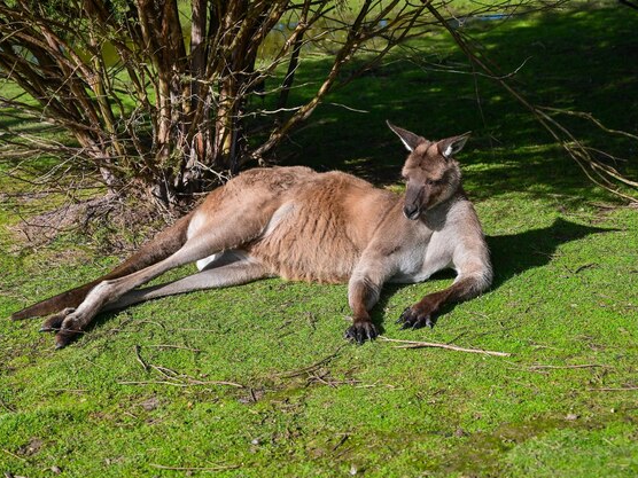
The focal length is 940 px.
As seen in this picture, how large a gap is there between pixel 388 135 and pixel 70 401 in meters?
5.32

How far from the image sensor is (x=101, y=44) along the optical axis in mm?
6250

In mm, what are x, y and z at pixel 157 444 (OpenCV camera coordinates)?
(-681, 868, 3948)

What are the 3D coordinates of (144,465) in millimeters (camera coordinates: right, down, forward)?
(-710, 922, 3791)

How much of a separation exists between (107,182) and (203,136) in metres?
0.82

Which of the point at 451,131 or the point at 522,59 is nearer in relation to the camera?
the point at 451,131

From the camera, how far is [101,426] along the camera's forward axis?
413cm

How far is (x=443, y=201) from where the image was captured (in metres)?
5.65

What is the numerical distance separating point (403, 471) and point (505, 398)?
73 cm

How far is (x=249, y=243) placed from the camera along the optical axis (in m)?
5.91

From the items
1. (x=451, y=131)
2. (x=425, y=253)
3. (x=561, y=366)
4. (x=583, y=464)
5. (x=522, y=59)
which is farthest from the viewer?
(x=522, y=59)

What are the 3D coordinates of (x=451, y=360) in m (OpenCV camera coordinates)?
(0.63, 0.58, 4.48)

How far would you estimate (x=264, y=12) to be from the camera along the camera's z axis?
696 cm

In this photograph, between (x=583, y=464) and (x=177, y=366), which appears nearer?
(x=583, y=464)

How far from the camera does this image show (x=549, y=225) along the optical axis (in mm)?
6475

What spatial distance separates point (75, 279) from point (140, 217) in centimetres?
99

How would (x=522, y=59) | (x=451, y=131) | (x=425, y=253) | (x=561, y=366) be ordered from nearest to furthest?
(x=561, y=366) → (x=425, y=253) → (x=451, y=131) → (x=522, y=59)

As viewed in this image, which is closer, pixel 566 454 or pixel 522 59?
pixel 566 454

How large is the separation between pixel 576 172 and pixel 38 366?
15.4ft

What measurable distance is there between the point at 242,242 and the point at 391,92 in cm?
498

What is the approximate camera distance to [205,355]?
4.80m

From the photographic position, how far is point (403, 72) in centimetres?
1121

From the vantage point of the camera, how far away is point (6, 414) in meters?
4.28
